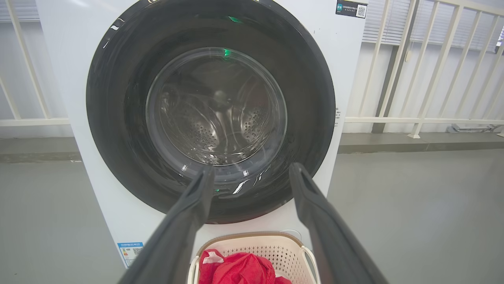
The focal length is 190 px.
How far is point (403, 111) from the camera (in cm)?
148.0
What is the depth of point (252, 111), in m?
0.441
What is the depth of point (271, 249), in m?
0.550
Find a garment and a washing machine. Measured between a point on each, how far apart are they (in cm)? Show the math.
Garment: at (242, 268), depth ~ 43.2 cm
Washing machine: at (203, 82), depth ~ 40.3 cm
Offset in the image plane ~ 42.3 cm
Depth offset = 43.2 - 40.3 = 2.9 cm
Distance = sqrt(offset in the image plane**2 + depth offset**2) = sqrt(42.3**2 + 2.9**2) = 42.4 cm
